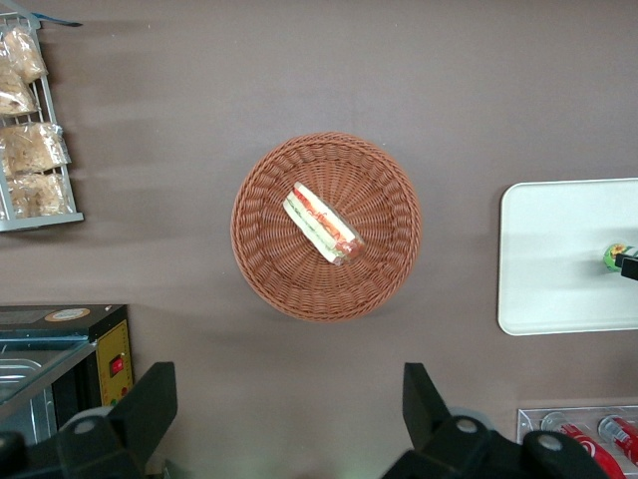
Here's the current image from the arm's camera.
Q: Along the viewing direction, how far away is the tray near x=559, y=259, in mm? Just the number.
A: 635
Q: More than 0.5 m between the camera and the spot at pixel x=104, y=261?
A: Yep
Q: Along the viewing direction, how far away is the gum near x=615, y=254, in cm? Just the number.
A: 63.8
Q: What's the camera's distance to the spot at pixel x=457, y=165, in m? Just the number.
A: 0.611
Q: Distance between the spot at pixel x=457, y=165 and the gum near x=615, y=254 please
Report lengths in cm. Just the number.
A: 31.0
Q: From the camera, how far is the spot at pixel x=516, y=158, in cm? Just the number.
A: 60.8
